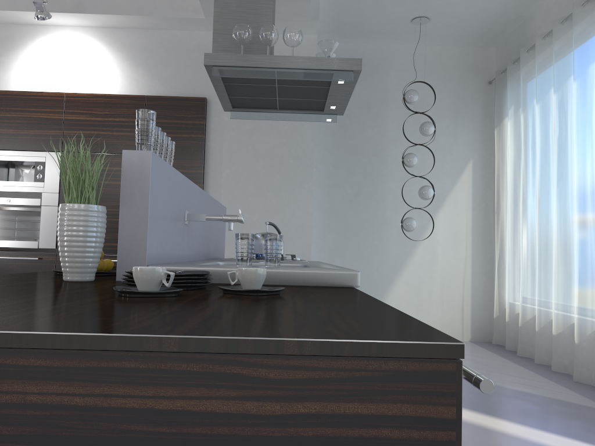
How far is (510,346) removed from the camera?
17.6 ft

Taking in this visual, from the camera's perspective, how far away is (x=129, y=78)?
522 centimetres

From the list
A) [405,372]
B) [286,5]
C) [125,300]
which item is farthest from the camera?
[286,5]

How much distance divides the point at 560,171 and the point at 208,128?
330 centimetres

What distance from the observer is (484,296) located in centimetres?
603

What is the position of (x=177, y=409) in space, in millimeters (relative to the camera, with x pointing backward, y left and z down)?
(-654, 152, 236)

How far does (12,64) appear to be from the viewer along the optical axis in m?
5.20

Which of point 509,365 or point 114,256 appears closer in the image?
point 509,365

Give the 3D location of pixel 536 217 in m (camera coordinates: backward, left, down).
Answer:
(-4.95, -2.30, -0.05)

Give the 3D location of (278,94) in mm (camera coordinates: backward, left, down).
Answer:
(-3503, 132, -875)

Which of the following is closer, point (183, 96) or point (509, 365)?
point (509, 365)

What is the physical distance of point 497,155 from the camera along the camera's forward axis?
5.81 m

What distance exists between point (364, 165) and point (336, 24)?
5.27 ft

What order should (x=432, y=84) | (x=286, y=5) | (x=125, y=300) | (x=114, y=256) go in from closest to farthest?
1. (x=125, y=300)
2. (x=286, y=5)
3. (x=114, y=256)
4. (x=432, y=84)

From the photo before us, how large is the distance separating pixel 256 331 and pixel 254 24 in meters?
2.93

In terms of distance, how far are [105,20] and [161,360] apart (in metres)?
5.20

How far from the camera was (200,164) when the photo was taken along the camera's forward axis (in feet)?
16.8

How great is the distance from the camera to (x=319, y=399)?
659 millimetres

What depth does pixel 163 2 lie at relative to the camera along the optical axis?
4.96m

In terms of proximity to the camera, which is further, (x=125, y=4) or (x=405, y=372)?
(x=125, y=4)

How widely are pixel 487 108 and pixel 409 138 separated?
101 cm

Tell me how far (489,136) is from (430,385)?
6006mm

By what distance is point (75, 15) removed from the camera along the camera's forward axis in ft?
16.4
